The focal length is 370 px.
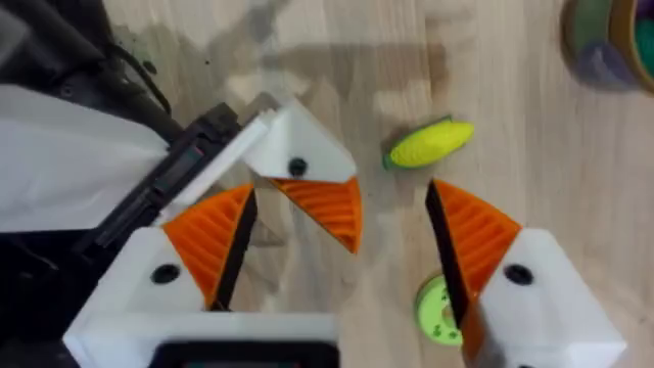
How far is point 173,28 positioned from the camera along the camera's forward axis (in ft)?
1.142

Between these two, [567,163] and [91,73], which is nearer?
[91,73]

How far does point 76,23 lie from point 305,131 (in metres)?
0.280

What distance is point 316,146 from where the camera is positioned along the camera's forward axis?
0.198m

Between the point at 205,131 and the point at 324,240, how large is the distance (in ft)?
0.845

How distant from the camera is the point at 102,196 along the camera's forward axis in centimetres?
17.0

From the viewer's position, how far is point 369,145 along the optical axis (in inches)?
15.15

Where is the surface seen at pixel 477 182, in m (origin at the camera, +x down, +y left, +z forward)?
(0.004, -0.156, 0.398)

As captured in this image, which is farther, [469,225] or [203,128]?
[203,128]

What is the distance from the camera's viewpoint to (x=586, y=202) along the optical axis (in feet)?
1.337

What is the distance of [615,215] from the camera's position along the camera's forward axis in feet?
1.354

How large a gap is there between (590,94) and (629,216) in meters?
0.150

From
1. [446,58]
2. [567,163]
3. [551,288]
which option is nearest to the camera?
[551,288]

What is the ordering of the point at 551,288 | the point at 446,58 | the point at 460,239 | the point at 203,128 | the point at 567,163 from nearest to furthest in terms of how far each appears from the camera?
the point at 551,288, the point at 460,239, the point at 203,128, the point at 446,58, the point at 567,163

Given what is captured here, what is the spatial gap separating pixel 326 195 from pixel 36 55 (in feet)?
0.498

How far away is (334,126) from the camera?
1.240 feet

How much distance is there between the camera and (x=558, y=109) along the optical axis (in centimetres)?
37.8

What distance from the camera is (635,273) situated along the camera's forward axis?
0.434m

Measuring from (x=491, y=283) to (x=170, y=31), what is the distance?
353 millimetres

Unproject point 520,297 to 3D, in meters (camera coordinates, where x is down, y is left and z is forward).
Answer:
(0.033, -0.053, 0.104)

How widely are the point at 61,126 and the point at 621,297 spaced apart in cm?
56.2

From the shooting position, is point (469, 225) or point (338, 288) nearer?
point (469, 225)

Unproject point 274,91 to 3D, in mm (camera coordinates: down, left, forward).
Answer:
(-85, 56, 367)
